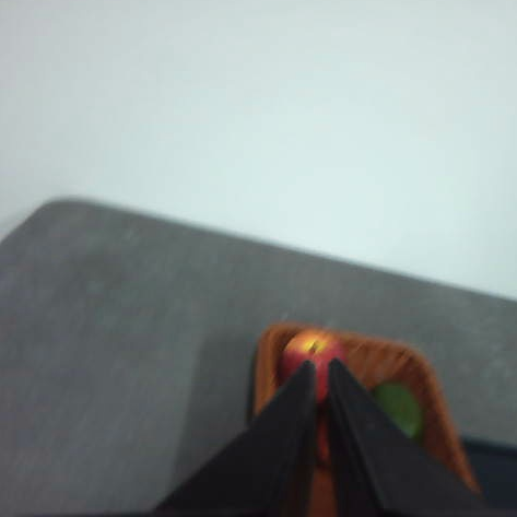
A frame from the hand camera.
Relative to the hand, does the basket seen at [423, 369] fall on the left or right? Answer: right
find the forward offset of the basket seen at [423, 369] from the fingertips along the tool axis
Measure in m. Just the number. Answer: 0.361
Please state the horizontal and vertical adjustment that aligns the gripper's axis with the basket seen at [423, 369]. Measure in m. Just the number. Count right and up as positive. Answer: [0.110, -0.238]
